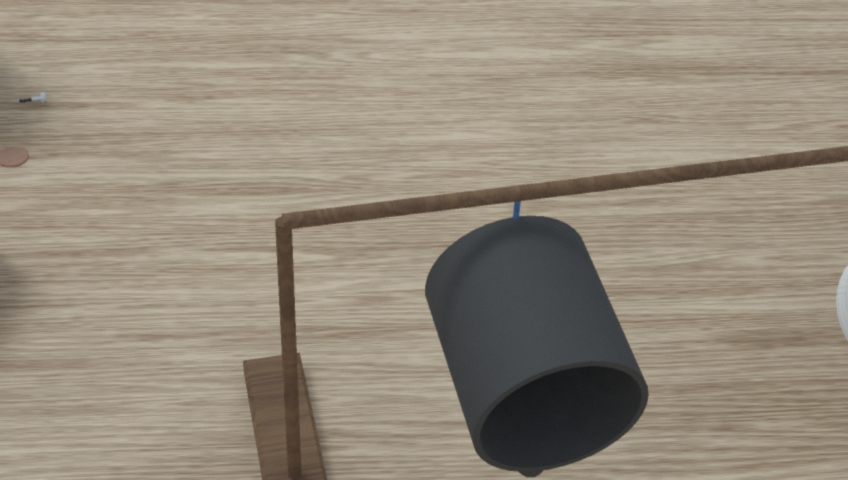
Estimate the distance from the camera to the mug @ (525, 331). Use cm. 50.3
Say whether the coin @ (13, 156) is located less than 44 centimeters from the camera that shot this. nope
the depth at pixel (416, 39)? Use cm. 92.5
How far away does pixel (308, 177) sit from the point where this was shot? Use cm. 80.6
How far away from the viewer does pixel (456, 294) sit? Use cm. 53.2
